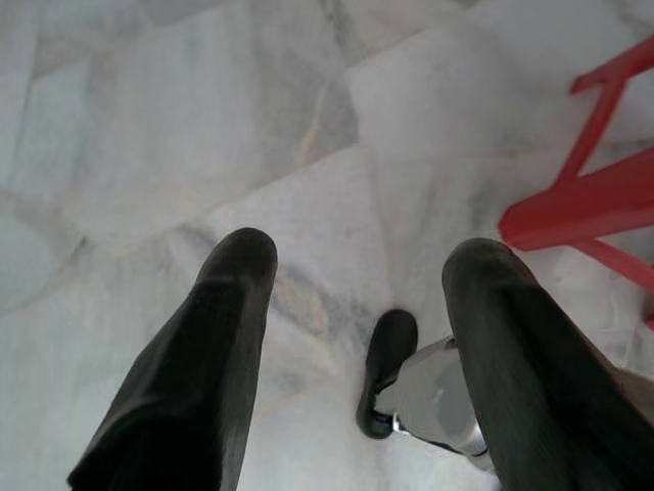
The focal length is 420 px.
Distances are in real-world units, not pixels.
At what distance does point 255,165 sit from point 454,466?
1.886ft

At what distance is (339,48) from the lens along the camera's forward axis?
0.723 m

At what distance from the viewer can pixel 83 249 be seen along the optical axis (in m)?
0.668

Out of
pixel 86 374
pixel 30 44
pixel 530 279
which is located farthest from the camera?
pixel 30 44

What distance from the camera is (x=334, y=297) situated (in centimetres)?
66.7

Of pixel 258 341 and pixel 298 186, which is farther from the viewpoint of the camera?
pixel 298 186

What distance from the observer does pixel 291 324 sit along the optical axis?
25.93 inches

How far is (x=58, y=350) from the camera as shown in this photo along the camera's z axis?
0.649m

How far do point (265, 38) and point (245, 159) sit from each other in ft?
0.723

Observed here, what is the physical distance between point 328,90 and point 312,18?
0.137 m

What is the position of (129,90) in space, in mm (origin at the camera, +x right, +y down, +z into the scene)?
(-338, -264, 705)

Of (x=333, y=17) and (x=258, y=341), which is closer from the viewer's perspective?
(x=258, y=341)

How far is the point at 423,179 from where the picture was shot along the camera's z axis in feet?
2.286

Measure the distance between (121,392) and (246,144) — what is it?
672 millimetres

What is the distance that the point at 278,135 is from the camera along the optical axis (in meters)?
0.700

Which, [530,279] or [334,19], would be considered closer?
[530,279]

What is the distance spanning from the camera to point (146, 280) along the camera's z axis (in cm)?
66.5

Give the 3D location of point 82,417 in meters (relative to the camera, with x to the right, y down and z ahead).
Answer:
(-0.379, 0.267, 0.640)

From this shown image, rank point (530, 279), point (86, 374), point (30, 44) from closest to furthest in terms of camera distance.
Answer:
point (530, 279)
point (86, 374)
point (30, 44)

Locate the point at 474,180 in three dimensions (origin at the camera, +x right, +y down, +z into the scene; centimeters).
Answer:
(24.9, -11.0, 70.1)

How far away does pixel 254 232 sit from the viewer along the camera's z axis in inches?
4.08

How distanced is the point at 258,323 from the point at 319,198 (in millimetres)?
609

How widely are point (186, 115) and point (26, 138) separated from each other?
0.874 ft
